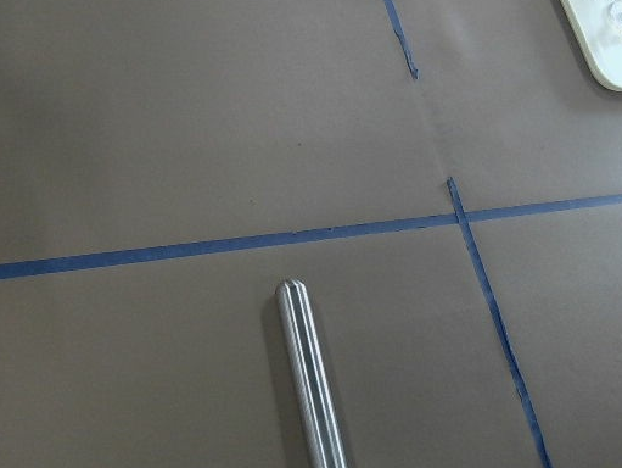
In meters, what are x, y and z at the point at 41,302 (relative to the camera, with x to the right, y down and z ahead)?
(-0.171, 0.044, 0.359)

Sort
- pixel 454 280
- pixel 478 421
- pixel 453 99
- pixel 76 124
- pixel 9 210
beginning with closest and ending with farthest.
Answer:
pixel 9 210 → pixel 76 124 → pixel 478 421 → pixel 454 280 → pixel 453 99

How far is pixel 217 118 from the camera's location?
455 mm

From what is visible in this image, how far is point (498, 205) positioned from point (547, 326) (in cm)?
11.8

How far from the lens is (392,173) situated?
0.50 metres

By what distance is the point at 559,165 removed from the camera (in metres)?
0.59

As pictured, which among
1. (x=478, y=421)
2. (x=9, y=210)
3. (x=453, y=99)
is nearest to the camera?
(x=9, y=210)

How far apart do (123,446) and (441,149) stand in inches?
14.54

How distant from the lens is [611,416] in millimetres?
499

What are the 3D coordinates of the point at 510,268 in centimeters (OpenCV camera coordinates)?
(18.1, 3.2, 51.6)

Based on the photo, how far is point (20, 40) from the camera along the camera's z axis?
0.41 meters

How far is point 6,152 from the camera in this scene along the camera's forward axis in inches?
15.09

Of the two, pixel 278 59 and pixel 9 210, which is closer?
pixel 9 210

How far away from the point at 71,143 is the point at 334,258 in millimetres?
213

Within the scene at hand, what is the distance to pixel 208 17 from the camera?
19.23 inches

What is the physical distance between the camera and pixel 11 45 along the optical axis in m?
0.41

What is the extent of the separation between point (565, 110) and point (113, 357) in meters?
0.53

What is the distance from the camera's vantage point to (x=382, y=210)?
486 mm

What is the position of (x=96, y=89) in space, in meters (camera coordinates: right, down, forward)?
(-0.161, -0.109, 0.425)

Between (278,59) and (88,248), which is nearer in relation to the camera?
(88,248)

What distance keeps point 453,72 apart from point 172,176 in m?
0.32

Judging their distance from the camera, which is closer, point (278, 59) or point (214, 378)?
point (214, 378)
